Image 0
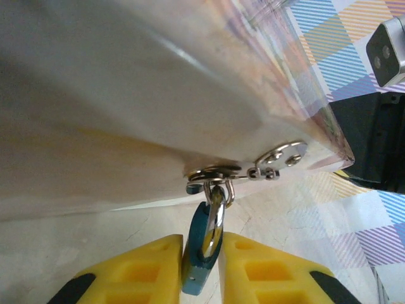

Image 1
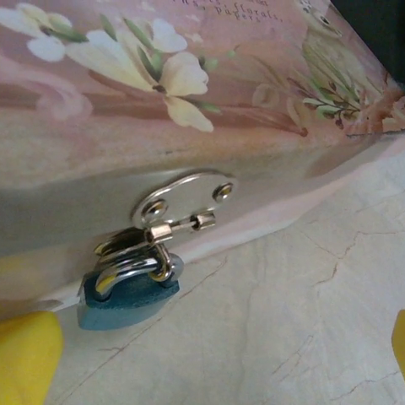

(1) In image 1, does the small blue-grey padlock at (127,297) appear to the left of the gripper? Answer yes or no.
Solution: Yes.
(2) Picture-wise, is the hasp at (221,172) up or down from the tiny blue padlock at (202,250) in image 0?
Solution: Up.
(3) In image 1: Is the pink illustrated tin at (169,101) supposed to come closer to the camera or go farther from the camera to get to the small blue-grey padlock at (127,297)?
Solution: Farther.
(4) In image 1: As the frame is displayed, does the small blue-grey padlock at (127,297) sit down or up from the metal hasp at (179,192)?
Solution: Down.
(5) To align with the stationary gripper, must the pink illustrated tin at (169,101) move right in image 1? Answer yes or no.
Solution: Yes.
